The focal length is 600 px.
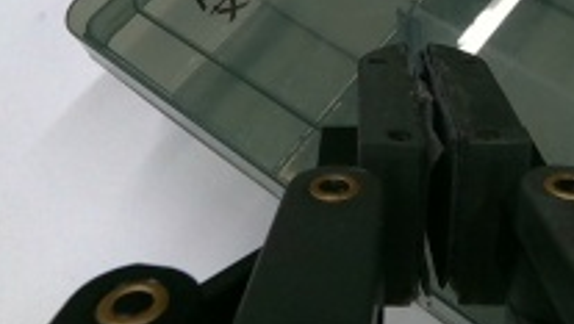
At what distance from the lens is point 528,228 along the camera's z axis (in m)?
0.07

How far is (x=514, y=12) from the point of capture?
6.75 inches

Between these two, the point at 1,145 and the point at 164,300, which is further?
the point at 1,145

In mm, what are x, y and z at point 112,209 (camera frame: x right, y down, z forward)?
(-48, 13, 182)

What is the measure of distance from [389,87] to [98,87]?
0.426 feet

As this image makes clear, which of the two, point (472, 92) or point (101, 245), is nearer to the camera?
point (472, 92)

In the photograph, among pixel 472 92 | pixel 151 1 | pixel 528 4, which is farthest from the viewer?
pixel 528 4

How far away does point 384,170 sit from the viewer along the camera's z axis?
81mm

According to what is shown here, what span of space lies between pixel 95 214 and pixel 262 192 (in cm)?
4.9

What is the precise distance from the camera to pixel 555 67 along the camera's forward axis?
0.16 meters

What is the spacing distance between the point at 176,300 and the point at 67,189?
0.13m

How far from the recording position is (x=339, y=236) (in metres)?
0.07

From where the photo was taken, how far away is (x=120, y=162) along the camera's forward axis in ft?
0.62

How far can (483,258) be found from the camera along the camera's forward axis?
8.3 cm

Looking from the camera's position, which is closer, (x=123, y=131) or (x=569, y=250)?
(x=569, y=250)

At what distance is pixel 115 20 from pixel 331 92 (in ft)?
0.20

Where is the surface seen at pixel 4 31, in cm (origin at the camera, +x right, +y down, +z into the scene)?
(-9.7, -4.6, 22.0)

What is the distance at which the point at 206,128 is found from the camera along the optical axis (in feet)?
0.44

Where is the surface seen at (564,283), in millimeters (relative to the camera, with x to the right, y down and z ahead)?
(29, 13, 61)

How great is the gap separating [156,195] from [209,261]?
0.087 feet

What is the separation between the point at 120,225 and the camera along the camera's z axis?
17.9 centimetres

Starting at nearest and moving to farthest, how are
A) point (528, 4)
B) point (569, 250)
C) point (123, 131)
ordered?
point (569, 250), point (528, 4), point (123, 131)
